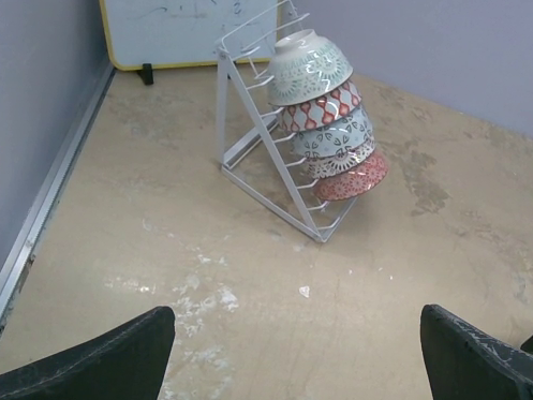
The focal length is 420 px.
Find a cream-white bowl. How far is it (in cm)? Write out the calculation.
Location: (308, 65)
Endpoints: (271, 79), (340, 50)
Span in the image = sqrt((340 - 271)**2 + (79 - 50)**2) = 75 px
Physical span ~ 9.3 cm
Depth = focal length * physical span / span in the image = 420 * 9.3 / 75 = 52.1 cm
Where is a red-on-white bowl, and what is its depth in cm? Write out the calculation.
Location: (355, 181)
Endpoints: (319, 198), (388, 162)
Span in the image = sqrt((388 - 319)**2 + (198 - 162)**2) = 78 px
Physical span ~ 11.1 cm
Depth = focal length * physical span / span in the image = 420 * 11.1 / 78 = 59.8 cm
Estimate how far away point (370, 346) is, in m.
0.60
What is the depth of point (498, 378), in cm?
8.4
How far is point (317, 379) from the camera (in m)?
0.55
